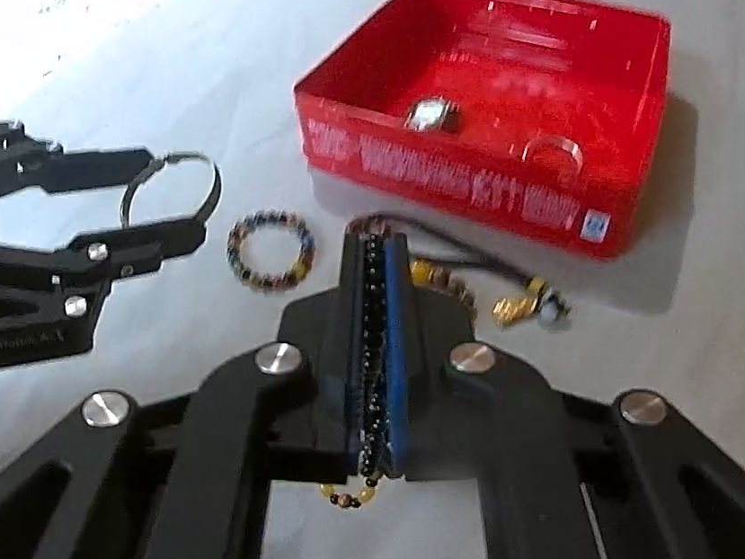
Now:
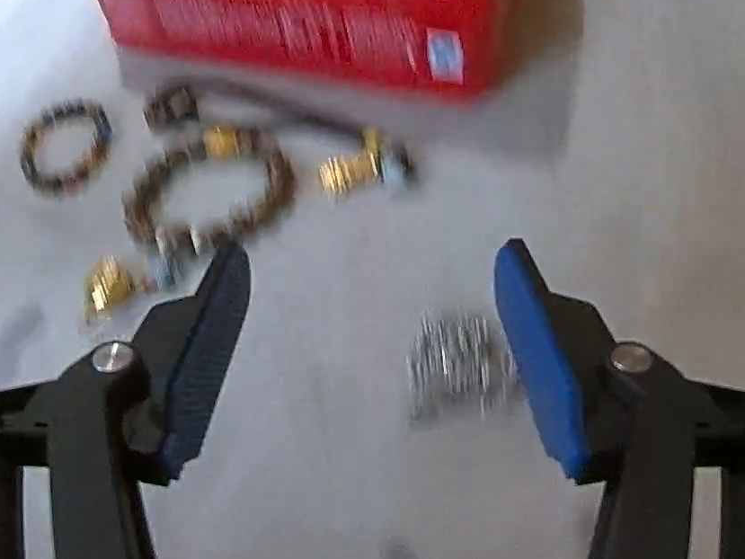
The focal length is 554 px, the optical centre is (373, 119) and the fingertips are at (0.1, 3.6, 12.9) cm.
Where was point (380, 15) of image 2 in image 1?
[554, 194]
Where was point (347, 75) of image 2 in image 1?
[512, 223]
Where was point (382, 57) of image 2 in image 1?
[546, 220]
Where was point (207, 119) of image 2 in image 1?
[409, 253]
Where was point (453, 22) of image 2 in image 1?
[608, 205]
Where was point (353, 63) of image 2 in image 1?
[521, 218]
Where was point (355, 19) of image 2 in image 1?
[533, 192]
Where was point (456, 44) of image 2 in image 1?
[606, 220]
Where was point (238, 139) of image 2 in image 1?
[432, 272]
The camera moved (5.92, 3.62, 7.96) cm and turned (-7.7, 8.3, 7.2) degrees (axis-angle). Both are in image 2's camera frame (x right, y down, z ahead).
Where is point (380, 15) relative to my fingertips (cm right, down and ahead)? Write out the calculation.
Match in image 1: (554, 194)
Lens distortion: too large to triangulate
Depth by eye ≈ 24.7 cm
Right of the camera = (x − centre x) × depth ÷ focal length = (380 − 373) × 24.7 ÷ 554 = 0.3 cm
Down from the camera = (y − centre y) × depth ÷ focal length = (15 − 119) × 24.7 ÷ 554 = -4.6 cm
Offset = (right, down, depth) − fingertips = (0.3, -4.6, 24.7) − (0.1, 3.6, 12.9) = (0.2, -8.2, 11.8) cm
Would closing now pinch that exact spot? no
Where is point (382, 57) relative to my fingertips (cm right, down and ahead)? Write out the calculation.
Match in image 1: (546, 220)
Lens distortion: too large to triangulate
Depth by eye ≈ 26.4 cm
Right of the camera = (x − centre x) × depth ÷ focal length = (382 − 373) × 26.4 ÷ 554 = 0.4 cm
Down from the camera = (y − centre y) × depth ÷ focal length = (57 − 119) × 26.4 ÷ 554 = -3.0 cm
Offset = (right, down, depth) − fingertips = (0.4, -3.0, 26.4) − (0.1, 3.6, 12.9) = (0.3, -6.6, 13.5) cm
Would closing now pinch that exact spot? no
